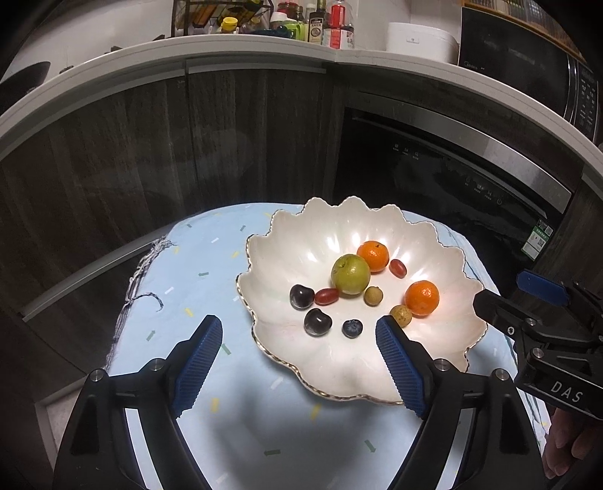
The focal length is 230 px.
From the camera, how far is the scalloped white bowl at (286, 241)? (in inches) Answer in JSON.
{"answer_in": 12}

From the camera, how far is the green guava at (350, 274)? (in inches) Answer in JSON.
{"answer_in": 10}

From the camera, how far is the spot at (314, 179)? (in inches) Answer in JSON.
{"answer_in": 27}

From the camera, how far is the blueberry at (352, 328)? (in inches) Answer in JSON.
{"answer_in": 9}

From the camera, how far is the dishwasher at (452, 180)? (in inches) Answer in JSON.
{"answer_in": 16}

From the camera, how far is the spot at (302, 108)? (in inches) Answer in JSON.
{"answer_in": 20}

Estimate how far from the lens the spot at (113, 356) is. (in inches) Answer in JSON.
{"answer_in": 7}

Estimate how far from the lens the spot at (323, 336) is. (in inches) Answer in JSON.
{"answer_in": 9}

